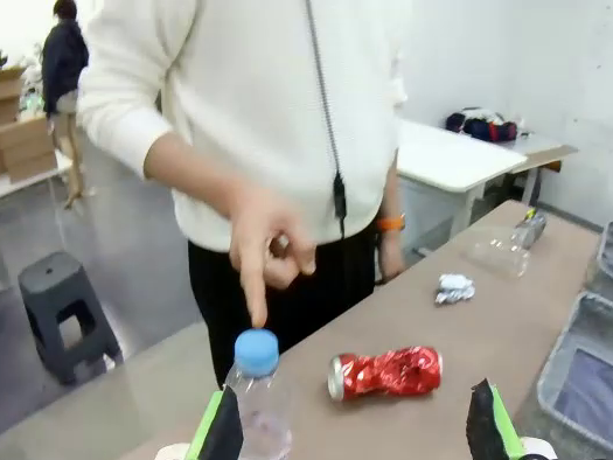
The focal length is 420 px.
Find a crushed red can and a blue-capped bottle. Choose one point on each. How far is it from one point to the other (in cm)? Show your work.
Crushed red can: pixel (410, 370), depth ≈ 47.3 cm
Blue-capped bottle: pixel (262, 391), depth ≈ 30.9 cm
Gap across the image ≈ 14.4 cm
Depth gap = 47.3 − 30.9 = 16.4 cm
Distance = √(gap across the image² + depth gap²) = √(14.4² + 16.4²) = 21.8 cm
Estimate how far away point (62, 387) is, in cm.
153.4
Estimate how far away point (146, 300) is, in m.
2.072
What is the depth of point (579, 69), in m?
2.727
